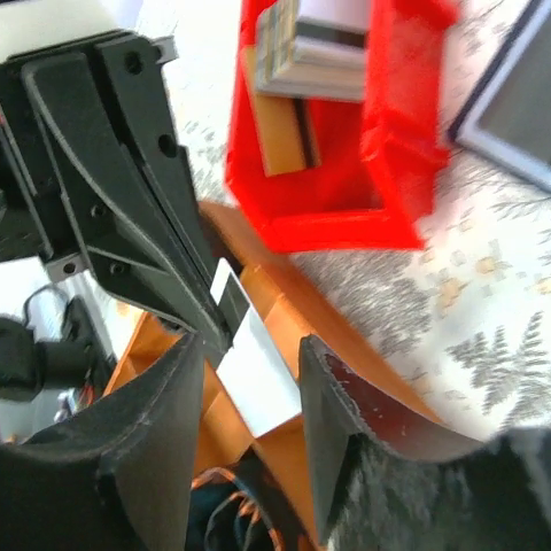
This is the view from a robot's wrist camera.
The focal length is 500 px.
Where in the image can you see a white card? (258, 367)
Locate the orange-tan card and estimate the distance from the camera (cm). (278, 132), 34.2 cm
